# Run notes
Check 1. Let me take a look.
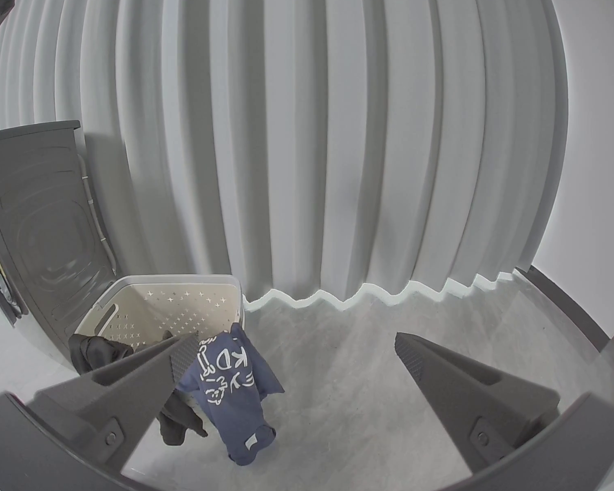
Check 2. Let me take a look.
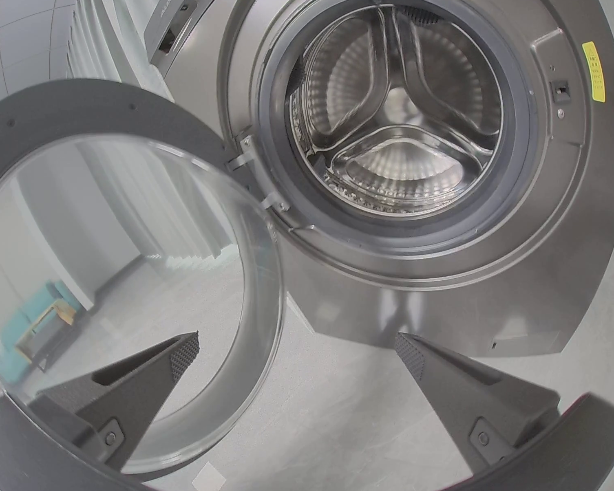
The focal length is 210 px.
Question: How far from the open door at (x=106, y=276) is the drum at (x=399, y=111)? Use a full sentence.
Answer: Between the drum at (x=399, y=111) and the open door at (x=106, y=276), the distance is 3.352 meters.

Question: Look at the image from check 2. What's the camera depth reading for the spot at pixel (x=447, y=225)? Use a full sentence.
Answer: The camera's distance to the spot at pixel (x=447, y=225) comes out to 0.235 meters.

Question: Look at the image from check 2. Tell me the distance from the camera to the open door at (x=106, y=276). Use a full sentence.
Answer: Looking through the camera, the open door at (x=106, y=276) is about 2.075 meters away.

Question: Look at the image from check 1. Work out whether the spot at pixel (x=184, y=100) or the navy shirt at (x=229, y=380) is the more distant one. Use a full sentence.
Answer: Out of the spot at pixel (x=184, y=100) and the navy shirt at (x=229, y=380), the one further from the camera is the spot at pixel (x=184, y=100).

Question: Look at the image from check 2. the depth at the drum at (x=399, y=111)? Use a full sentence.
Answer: The drum at (x=399, y=111) has a depth from the camera of 0.395 meters.

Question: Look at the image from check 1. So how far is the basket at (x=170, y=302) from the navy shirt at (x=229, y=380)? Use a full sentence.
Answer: The direct distance between the basket at (x=170, y=302) and the navy shirt at (x=229, y=380) works out to 0.344 meters.

